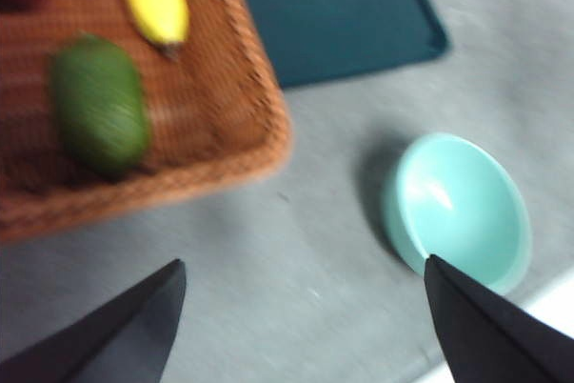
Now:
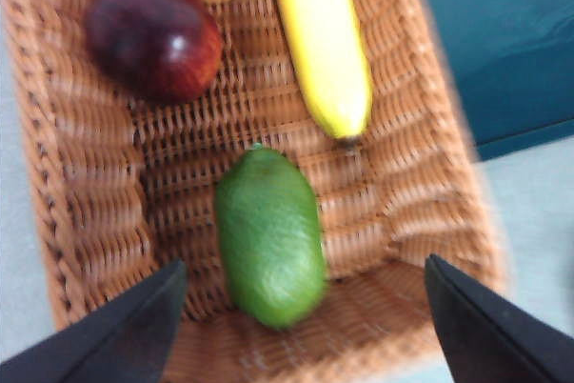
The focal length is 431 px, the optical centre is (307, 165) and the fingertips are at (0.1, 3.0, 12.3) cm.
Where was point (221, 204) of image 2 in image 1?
[58, 65]
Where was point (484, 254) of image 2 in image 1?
[274, 115]
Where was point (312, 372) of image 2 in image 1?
[152, 179]
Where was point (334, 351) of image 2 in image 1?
[166, 169]
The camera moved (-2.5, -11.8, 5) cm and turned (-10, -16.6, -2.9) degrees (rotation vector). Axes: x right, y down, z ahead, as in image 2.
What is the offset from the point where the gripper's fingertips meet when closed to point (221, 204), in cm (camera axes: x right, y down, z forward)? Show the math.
Same point in image 1: (58, 65)
Lens distortion: small
With the camera's turn undone = (58, 65) rotated by (10, 16.6, 2.9) degrees = (202, -11)
Disparity in y = -11 - 204 = -215 px
Pixels from centre = -11 - 165 = -176 px
Depth = (focal length * move down - pixels from centre * move ahead) / disparity = (431 * (-11.8) - (-176) * 5) / (-215) = (-5085.8 - (-880)) / (-215) = -4205.8 / (-215) = 19.6 cm
Right of the camera = (x - centre x) * depth / focal length = (221 - 307) * 19.6 / 431 = -3.9 cm
Down from the camera = (y - centre y) * depth / focal length = (204 - 165) * 19.6 / 431 = 1.8 cm
Offset = (right, down, depth) - fingertips = (-3.9, 1.8, 19.6) - (0.1, 3.0, 12.3) = (-4.0, -1.2, 7.3) cm
Between the fingers? no
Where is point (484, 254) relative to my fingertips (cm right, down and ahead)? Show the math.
Same point in image 1: (274, 115)
Lens distortion: small
With the camera's turn undone = (274, 115) rotated by (10, 16.6, 2.9) degrees = (407, 35)
Disparity in y = 35 - 254 = -219 px
Pixels from centre = 35 - 165 = -130 px
Depth = (focal length * move down - pixels from centre * move ahead) / disparity = (431 * (-11.8) - (-130) * 5) / (-219) = (-5085.8 - (-650)) / (-219) = -4435.8 / (-219) = 20.3 cm
Right of the camera = (x - centre x) * depth / focal length = (484 - 307) * 20.3 / 431 = 8.3 cm
Down from the camera = (y - centre y) * depth / focal length = (254 - 165) * 20.3 / 431 = 4.2 cm
Offset = (right, down, depth) - fingertips = (8.3, 4.2, 20.3) - (0.1, 3.0, 12.3) = (8.2, 1.2, 8.0) cm
Between the fingers? no
